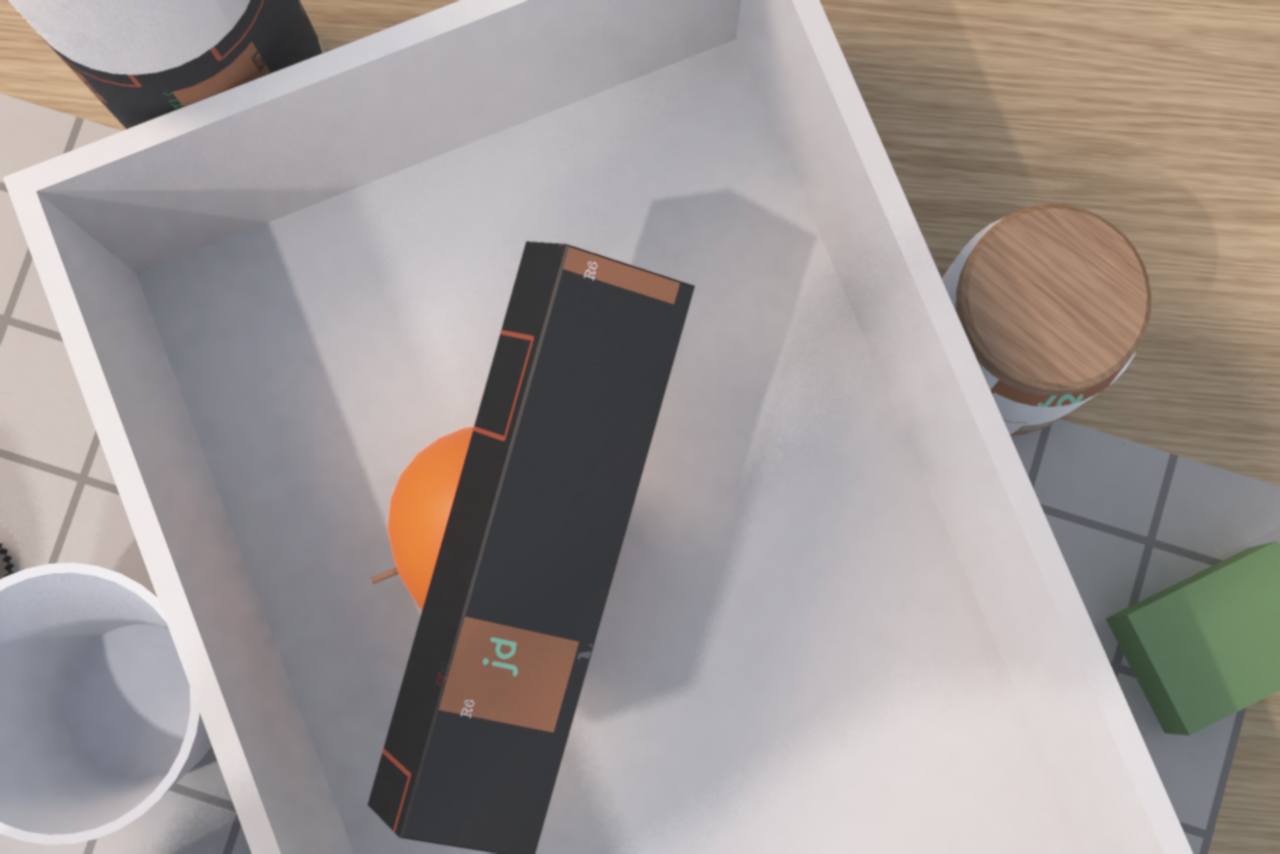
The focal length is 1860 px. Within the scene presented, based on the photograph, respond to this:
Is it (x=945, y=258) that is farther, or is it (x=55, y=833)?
(x=945, y=258)

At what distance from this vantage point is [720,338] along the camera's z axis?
2.282 ft

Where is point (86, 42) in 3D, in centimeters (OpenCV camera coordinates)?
(-15.8, -11.0, 53.1)

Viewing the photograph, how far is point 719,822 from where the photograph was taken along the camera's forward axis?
26.40 inches

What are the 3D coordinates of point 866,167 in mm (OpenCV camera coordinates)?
(71, -81, 584)

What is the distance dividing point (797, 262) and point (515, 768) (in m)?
0.23

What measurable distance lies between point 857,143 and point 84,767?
1.147ft

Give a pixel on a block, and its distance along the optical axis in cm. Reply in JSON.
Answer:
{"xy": [1207, 641], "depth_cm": 65.1}

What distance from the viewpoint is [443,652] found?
575mm

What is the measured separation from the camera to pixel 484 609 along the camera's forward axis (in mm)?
571

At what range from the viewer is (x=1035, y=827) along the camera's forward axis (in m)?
0.67

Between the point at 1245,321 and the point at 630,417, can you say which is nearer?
the point at 630,417

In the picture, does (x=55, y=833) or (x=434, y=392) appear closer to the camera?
(x=55, y=833)

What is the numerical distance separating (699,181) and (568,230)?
53 mm

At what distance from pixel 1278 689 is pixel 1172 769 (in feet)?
0.17

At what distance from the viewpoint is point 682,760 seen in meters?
0.67

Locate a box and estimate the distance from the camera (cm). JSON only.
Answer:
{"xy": [529, 550], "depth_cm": 57.5}

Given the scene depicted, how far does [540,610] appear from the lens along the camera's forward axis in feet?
1.90

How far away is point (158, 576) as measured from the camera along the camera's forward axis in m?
0.57
